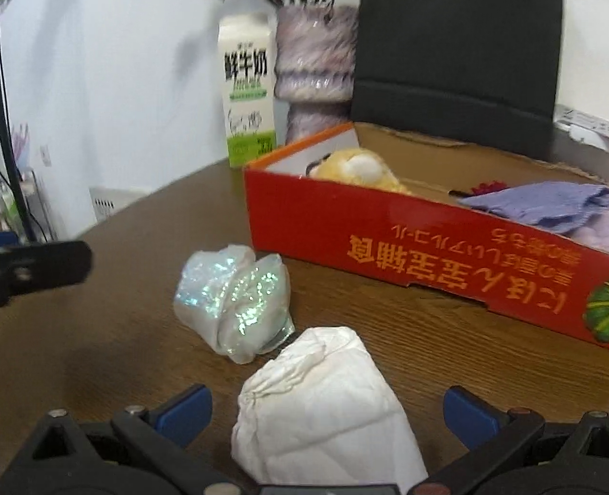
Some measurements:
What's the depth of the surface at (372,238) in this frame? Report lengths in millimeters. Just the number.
237

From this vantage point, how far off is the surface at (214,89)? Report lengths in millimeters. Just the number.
678

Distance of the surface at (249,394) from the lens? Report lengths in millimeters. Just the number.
156

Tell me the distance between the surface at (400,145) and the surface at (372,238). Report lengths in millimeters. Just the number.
231

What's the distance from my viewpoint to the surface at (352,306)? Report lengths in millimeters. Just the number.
230

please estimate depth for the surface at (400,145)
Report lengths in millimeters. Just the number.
419

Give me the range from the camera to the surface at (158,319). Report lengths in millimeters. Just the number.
227

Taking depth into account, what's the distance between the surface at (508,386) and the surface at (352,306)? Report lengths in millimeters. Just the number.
112

